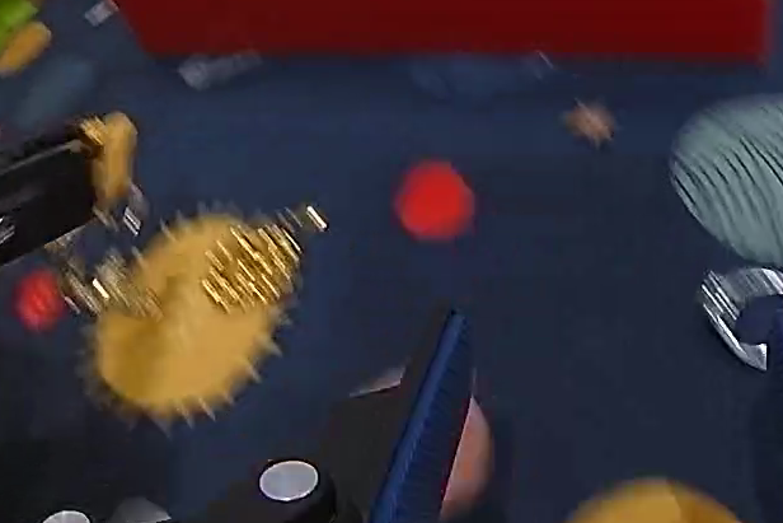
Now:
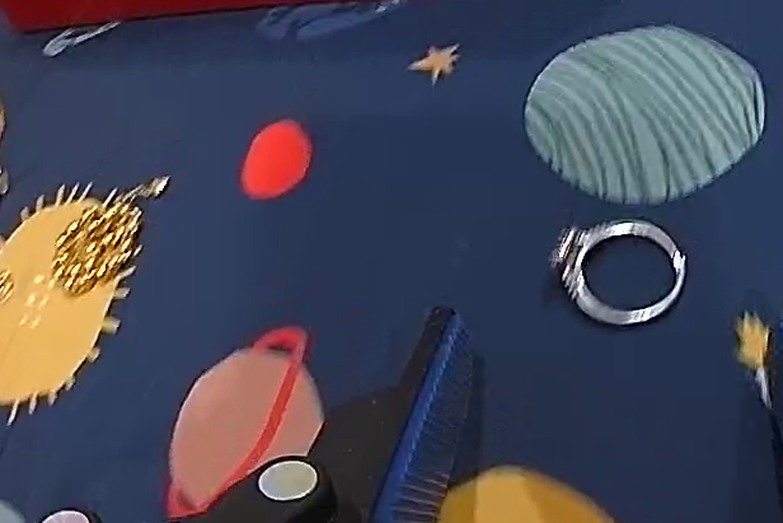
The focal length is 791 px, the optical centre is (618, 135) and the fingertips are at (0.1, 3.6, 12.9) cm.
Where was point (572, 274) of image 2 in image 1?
[725, 324]
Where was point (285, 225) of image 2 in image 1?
[448, 264]
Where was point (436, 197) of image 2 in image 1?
[594, 247]
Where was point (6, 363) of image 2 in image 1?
[155, 375]
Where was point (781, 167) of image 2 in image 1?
out of view
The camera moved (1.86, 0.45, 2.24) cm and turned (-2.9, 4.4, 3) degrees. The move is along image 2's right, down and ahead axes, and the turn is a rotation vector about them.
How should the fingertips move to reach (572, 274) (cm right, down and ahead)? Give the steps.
Match in image 1: (725, 324)
Lens distortion: small
With the camera's turn undone = (725, 324) rotated by (2.9, -4.4, -3) degrees = (671, 277)
Disparity in x = 671 - 572 = 99 px
Pixels from centre = 671 - 618 = 53 px
Depth = (focal length * move right - pixels from centre * move ahead) / disparity = (791 * 1.86 - 53 * 2.24) / 99 = (1471.26 - 118.72) / 99 = 1352.54 / 99 = 13.7 cm
Right of the camera = (x - centre x) * depth / focal length = (572 - 618) * 13.7 / 791 = -0.8 cm
Down from the camera = (y - centre y) * depth / focal length = (274 - 135) * 13.7 / 791 = 2.4 cm
Offset = (right, down, depth) - fingertips = (-0.8, 2.4, 13.7) - (0.1, 3.6, 12.9) = (-0.9, -1.2, 0.8) cm
Would the fingertips close on that exact spot? maybe
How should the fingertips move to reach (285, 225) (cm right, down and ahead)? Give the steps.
Match in image 1: (448, 264)
Lens distortion: too large to triangulate
Depth ~ 16.1 cm
Right of the camera ~ -7.3 cm
Down from the camera ~ 2.0 cm
Offset = (right, down, depth) - fingertips = (-7.3, 2.0, 16.1) - (0.1, 3.6, 12.9) = (-7.4, -1.6, 3.2) cm
Would the fingertips close on that exact spot? no
